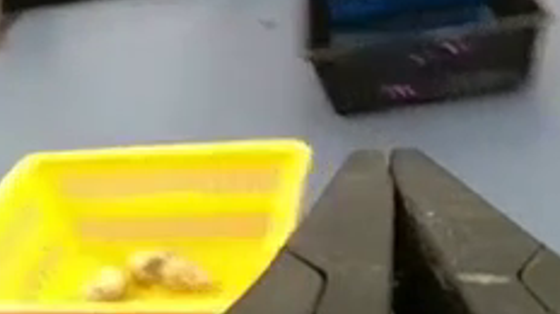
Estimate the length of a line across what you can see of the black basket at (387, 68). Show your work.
True size: about 14.2 cm
Edges: (310, 59), (546, 18)
Apparent size = sqrt((546 - 310)^2 + (59 - 18)^2) = 240 px
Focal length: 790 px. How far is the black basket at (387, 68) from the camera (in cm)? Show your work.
Distance from the camera = focal length * true size / apparent size = 790 * 14.2 / 240 = 46.7 cm
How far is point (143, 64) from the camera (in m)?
0.643
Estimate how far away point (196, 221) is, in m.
0.407
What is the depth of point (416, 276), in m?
0.082
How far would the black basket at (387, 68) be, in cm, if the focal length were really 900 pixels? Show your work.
Distance from the camera = focal length * true size / apparent size = 900 * 14.2 / 240 = 53.2 cm
